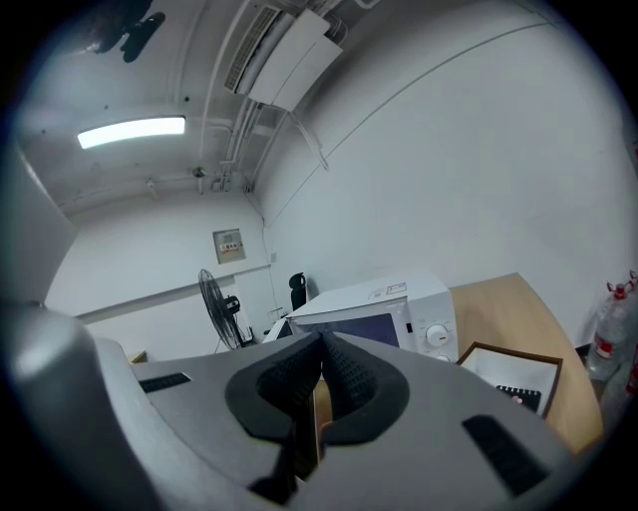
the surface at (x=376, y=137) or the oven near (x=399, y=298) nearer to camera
oven near (x=399, y=298)
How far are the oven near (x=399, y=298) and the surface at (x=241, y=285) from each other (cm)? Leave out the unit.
274.0
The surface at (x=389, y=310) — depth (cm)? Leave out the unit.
31.1
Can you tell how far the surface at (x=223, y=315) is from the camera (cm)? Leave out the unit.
121.8
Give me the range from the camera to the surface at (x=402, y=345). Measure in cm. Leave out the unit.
30.6
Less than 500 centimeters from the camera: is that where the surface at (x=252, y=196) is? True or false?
true
